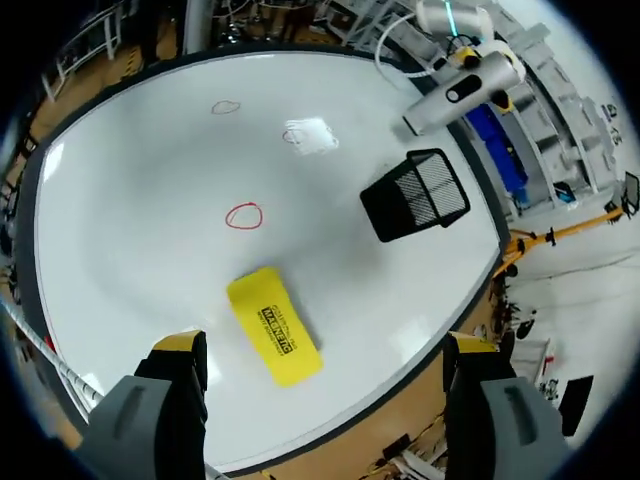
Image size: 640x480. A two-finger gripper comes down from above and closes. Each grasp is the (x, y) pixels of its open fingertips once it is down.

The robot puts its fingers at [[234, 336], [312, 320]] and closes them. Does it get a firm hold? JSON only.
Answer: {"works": true}

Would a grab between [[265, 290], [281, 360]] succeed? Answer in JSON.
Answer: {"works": false, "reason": "too_narrow"}

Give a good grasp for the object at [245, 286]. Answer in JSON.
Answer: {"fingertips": [[241, 343], [304, 311]]}

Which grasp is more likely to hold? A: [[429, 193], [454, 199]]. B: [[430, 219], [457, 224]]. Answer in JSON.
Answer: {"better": "A", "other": "finger_hits_object"}

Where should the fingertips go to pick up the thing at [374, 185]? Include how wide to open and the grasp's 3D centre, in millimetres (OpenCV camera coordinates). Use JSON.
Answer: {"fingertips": [[403, 158], [439, 231]], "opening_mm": 90, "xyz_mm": [106, -56, 208]}

